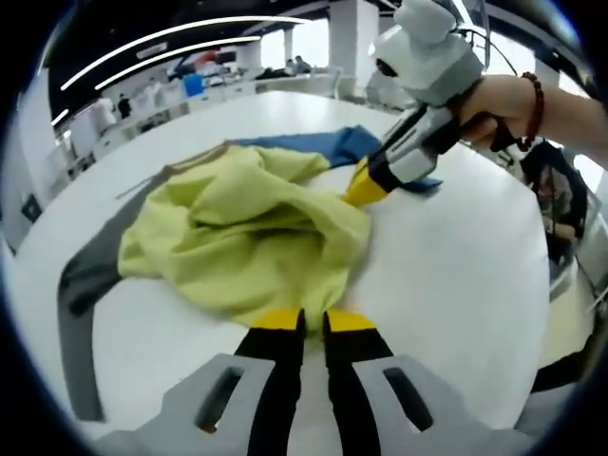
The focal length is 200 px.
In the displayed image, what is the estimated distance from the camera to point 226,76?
3762 mm

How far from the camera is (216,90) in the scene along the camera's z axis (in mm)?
1605

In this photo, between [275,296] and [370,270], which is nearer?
[275,296]

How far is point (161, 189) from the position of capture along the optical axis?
0.155 meters

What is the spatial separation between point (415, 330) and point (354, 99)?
3.458 meters

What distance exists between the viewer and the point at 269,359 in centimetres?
6.4

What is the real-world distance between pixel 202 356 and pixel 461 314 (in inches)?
7.36

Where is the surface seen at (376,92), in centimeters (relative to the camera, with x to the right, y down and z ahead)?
(106.7, -214.2, 267.9)

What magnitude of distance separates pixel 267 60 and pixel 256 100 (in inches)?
222.31

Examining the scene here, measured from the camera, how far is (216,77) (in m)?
3.797

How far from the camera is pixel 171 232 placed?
12.5 cm

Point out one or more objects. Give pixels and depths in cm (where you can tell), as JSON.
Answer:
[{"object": "blue sleeve", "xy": [332, 148], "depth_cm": 29.1}, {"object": "white desk", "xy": [446, 275], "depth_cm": 13.8}, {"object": "grey sleeve", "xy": [81, 285]}, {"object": "garment", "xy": [241, 241], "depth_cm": 12.7}]

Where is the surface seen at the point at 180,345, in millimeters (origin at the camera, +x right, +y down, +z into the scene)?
(-91, 84, 99)

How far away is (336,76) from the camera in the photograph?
75.73 inches

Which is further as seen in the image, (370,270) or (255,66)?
(255,66)

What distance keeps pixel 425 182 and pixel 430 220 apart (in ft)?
0.224

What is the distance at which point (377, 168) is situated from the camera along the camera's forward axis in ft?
0.508
